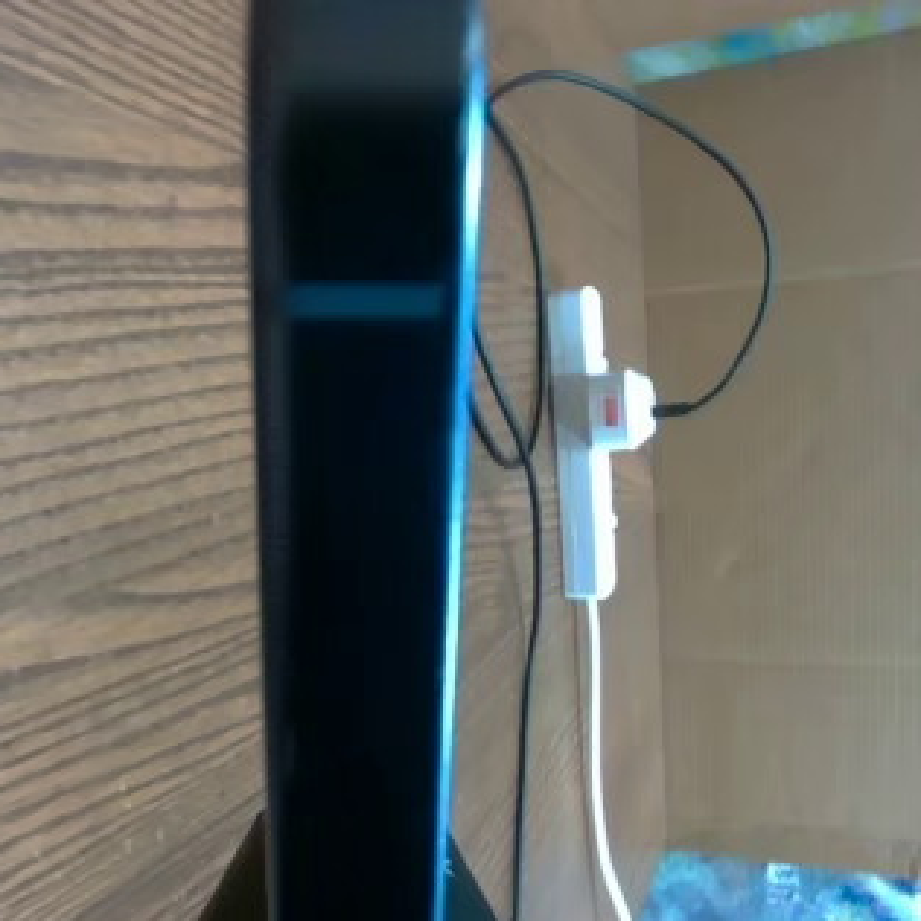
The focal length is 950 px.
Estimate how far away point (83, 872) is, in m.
0.220
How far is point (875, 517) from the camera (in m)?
0.905
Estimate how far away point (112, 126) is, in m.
0.234
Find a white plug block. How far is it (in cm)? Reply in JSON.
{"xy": [601, 397], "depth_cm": 60.3}
